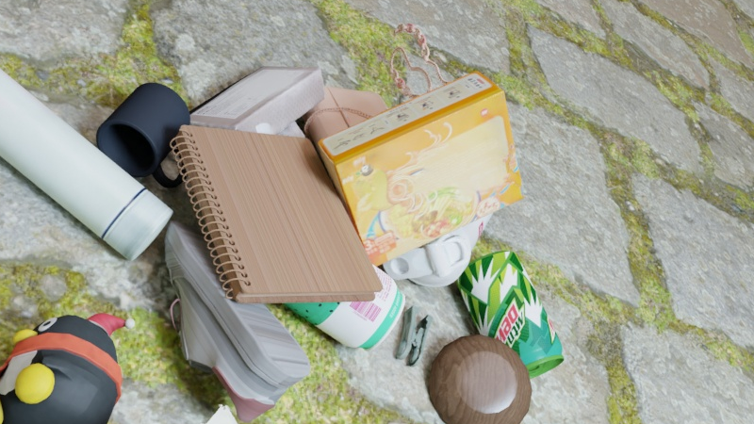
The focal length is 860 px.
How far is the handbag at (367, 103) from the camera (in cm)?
104.7
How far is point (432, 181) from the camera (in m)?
0.907
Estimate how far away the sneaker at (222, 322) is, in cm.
82.0
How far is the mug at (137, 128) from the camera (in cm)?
91.8
